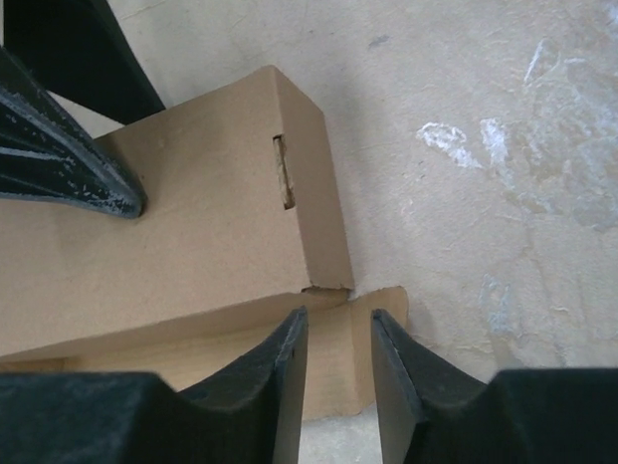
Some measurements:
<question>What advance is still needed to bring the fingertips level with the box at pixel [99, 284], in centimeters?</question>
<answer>2.8</answer>
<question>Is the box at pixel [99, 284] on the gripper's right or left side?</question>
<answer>left</answer>
